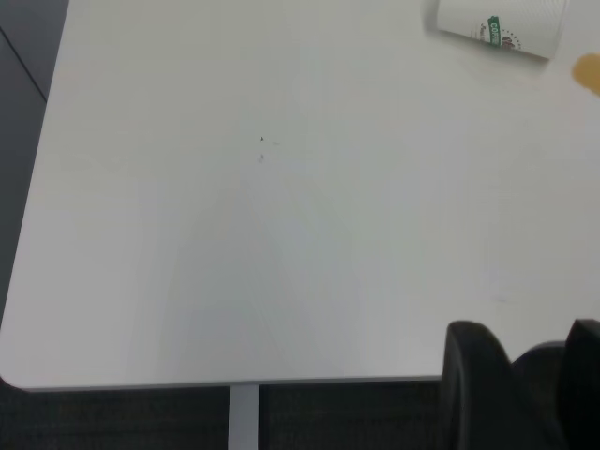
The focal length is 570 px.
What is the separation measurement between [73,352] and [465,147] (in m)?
0.40

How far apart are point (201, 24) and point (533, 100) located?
0.36 metres

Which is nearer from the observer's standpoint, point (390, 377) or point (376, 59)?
point (390, 377)

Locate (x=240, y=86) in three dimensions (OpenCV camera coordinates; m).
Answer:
(-0.069, -0.151, 0.599)

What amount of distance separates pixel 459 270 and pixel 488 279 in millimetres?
25

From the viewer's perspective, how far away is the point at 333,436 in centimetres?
132.4

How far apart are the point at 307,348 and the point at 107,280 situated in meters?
0.18

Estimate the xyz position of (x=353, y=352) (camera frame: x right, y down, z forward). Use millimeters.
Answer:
(39, 100, 476)

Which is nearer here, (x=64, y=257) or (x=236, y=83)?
(x=64, y=257)

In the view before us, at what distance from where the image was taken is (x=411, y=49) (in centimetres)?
61.9

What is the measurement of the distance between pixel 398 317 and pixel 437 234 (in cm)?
8.8

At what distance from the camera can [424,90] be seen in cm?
59.4

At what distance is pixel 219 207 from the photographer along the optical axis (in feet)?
1.76

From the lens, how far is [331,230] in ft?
1.73

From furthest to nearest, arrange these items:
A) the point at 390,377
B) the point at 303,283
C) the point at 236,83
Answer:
the point at 236,83 > the point at 303,283 > the point at 390,377

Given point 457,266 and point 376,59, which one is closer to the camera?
point 457,266

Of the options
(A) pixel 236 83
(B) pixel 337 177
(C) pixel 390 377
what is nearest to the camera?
(C) pixel 390 377

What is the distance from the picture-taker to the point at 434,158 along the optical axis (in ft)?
1.83

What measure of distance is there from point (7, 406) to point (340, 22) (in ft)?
3.94

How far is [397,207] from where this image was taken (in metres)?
0.54

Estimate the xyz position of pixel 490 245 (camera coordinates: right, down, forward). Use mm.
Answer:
(165, 12, 517)

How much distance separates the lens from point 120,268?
0.51 meters

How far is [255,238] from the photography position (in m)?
0.52
